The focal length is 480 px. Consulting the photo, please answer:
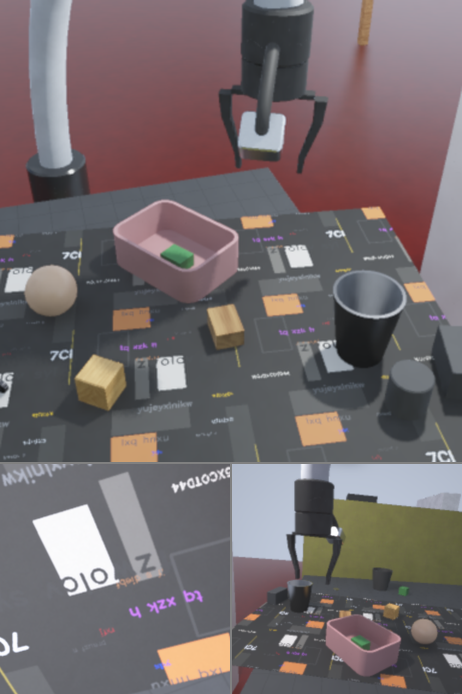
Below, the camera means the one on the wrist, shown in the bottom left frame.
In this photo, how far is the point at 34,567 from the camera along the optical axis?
9.74 inches

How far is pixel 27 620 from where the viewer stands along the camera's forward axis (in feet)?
0.866

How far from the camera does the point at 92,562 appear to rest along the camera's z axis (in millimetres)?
243

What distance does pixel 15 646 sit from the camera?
0.273 metres
